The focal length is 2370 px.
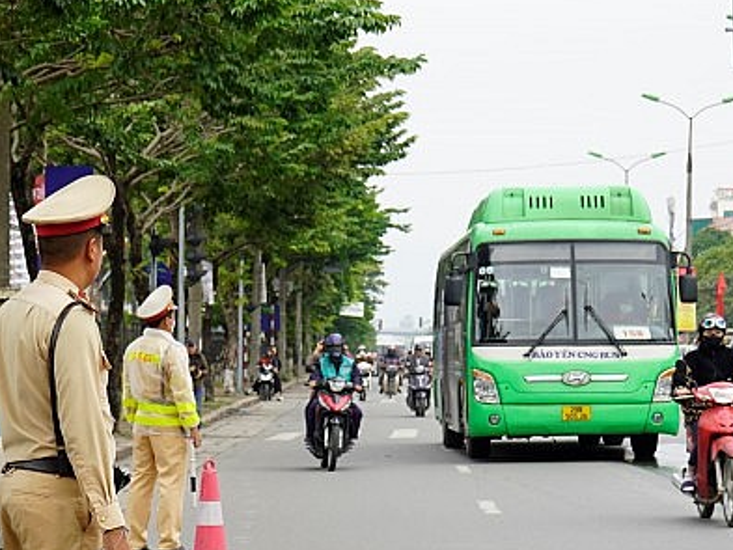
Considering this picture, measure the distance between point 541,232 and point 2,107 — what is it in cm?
747

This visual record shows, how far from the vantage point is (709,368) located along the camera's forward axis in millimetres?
19840

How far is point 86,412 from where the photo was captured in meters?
6.76

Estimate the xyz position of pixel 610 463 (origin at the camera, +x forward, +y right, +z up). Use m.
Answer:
(29.96, 3.06, -2.37)

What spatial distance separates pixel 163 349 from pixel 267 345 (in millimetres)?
62923

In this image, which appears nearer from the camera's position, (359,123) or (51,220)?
(51,220)

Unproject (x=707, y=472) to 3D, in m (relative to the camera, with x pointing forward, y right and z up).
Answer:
(19.15, 2.73, -1.59)

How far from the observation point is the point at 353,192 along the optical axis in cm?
5801

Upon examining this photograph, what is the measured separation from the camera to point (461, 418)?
31957mm

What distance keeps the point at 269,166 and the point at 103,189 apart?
3341cm

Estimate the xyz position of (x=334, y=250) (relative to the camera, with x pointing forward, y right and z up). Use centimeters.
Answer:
(6862, -92, 70)

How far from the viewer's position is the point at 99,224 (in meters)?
6.94

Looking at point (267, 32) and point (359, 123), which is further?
point (359, 123)

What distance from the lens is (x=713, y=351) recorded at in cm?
1992

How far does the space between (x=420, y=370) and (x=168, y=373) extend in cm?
4582

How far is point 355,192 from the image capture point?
58.7 m

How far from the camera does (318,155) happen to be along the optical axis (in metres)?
44.4

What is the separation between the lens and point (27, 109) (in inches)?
1146

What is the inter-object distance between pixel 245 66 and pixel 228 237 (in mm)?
29729

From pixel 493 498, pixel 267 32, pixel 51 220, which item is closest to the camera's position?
pixel 51 220

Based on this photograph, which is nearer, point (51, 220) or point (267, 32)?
point (51, 220)

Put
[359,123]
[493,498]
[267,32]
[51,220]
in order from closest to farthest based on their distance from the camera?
[51,220] < [493,498] < [267,32] < [359,123]

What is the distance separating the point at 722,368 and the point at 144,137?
699 inches
